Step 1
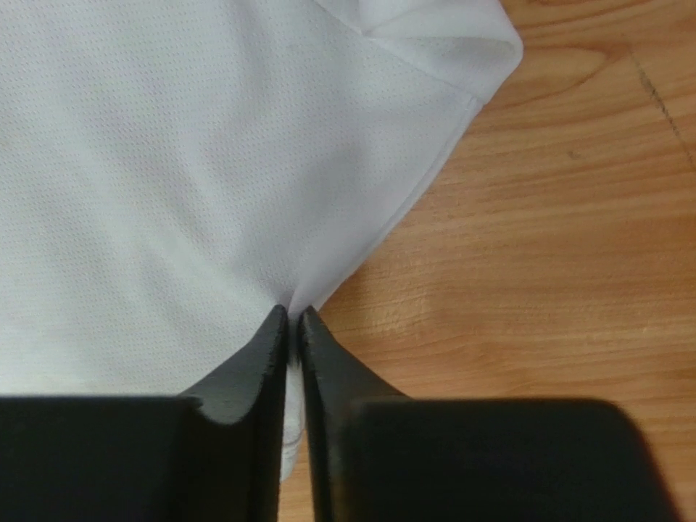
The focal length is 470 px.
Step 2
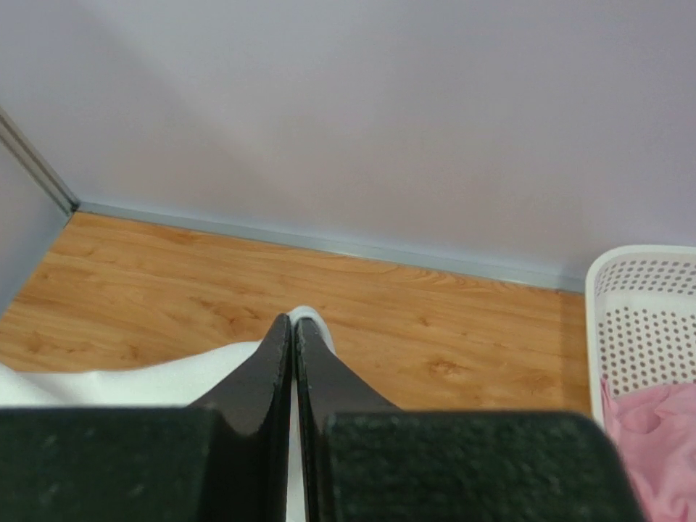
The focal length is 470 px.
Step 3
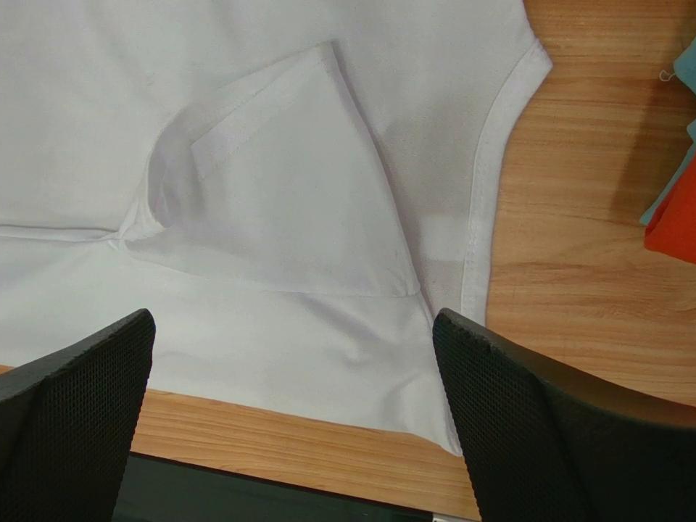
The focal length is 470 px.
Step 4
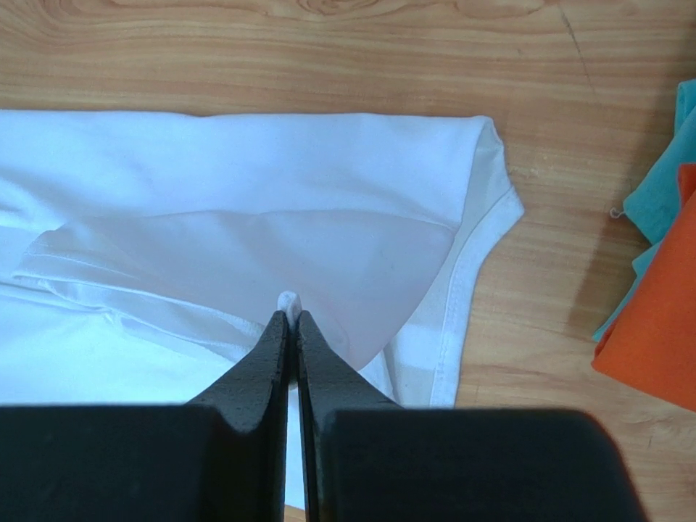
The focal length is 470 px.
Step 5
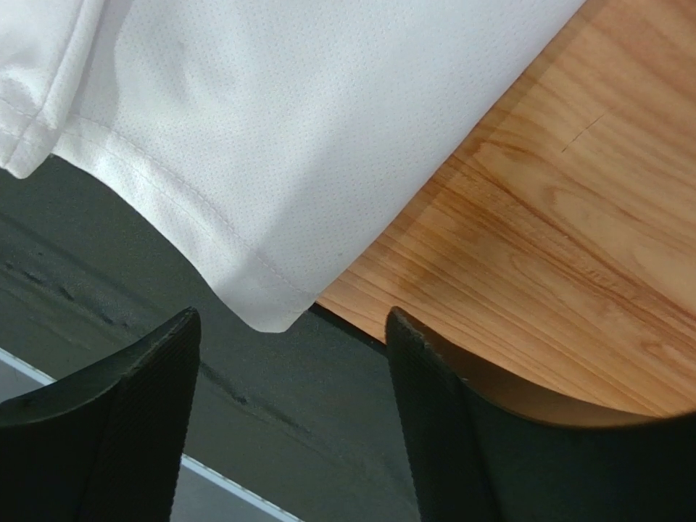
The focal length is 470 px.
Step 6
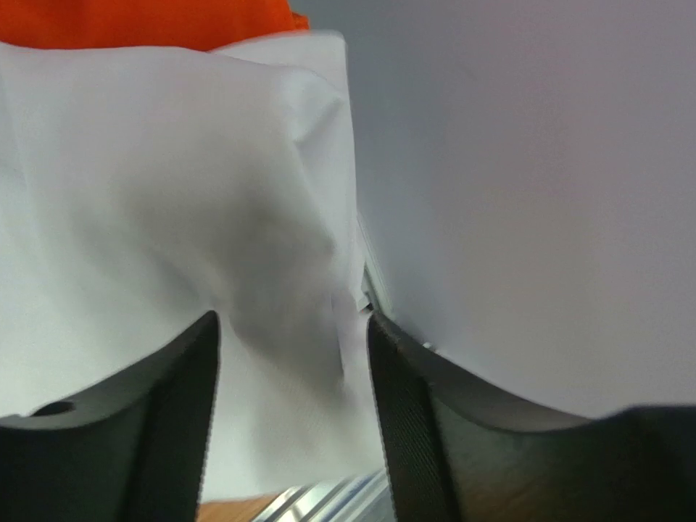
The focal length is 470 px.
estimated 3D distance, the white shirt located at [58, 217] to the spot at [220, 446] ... 104 millimetres
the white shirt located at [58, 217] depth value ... 155 millimetres
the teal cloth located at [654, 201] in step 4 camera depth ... 245 millimetres
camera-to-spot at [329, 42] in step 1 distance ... 127 millimetres
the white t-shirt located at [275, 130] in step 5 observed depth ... 133 millimetres
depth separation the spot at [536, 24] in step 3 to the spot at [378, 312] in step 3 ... 42 millimetres
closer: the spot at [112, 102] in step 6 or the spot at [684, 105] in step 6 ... the spot at [112, 102] in step 6
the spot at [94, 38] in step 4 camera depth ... 282 millimetres
